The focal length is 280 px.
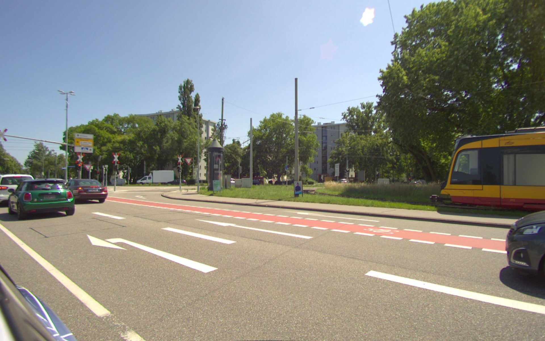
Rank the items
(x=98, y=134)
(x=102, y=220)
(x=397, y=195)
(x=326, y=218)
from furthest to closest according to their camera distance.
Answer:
(x=98, y=134) > (x=397, y=195) > (x=326, y=218) > (x=102, y=220)

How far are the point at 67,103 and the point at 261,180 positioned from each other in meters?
48.0

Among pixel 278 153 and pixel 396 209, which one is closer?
pixel 396 209

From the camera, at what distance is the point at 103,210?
13.2m

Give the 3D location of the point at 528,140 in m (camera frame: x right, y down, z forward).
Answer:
(10.51, -1.13, 11.46)

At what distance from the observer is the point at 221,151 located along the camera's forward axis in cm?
2831

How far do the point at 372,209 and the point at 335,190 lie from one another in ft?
46.1

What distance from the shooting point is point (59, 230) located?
26.2ft

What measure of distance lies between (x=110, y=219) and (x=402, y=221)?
34.9 feet

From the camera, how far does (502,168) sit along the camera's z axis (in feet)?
38.9

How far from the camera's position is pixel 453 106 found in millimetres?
24426

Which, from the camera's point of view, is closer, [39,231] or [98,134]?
[39,231]

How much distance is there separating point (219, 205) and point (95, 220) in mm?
8054

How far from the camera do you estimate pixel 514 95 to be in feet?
66.8

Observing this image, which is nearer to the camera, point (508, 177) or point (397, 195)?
point (508, 177)

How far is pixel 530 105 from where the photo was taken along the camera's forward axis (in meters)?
19.7

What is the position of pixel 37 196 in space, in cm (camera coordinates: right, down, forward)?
(-817, 92, 1004)

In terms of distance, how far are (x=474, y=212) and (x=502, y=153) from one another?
8.80ft

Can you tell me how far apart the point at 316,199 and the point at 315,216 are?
616 centimetres

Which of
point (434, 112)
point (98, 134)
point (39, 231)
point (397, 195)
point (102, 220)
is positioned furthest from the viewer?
point (98, 134)

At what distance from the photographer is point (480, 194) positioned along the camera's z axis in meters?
12.3

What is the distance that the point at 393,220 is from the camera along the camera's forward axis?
10583mm

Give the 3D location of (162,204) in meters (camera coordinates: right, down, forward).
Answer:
(-6.43, 2.09, 17.24)
